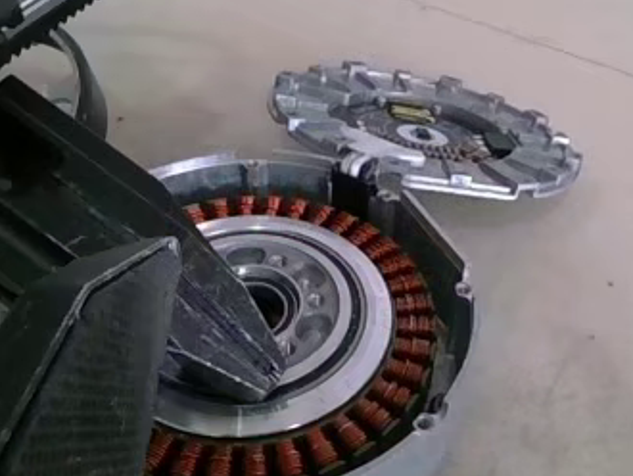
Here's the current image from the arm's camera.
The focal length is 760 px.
**Question:** Please report the distance between the lens and the spot at [501, 427].
**Answer:** That's 16.6 centimeters.

**Question:** Please report the distance between the lens and the spot at [164, 225].
**Answer:** Somewhere near 14.1 centimeters.

**Question:** How much more distant than the spot at [302, 465] is the spot at [265, 33]?
**Answer:** About 16.2 centimeters.

**Question:** What's the straight distance from the spot at [265, 33] over to the spot at [411, 244]?
**Answer:** About 15.1 centimeters apart.

